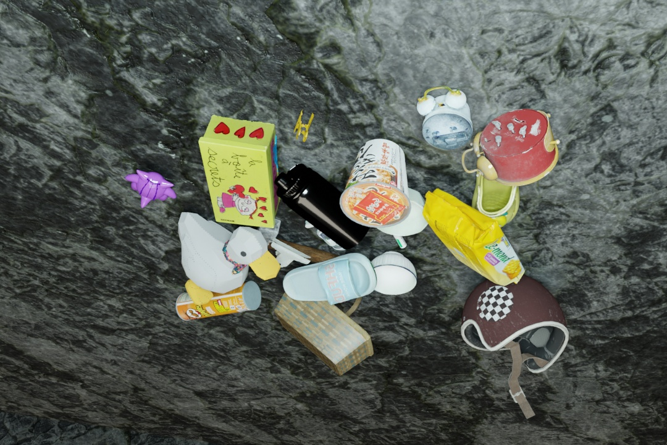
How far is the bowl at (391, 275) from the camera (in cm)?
129.8
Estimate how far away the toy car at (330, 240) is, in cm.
125.3
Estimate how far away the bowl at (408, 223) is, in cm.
111.8
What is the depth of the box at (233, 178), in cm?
106.3
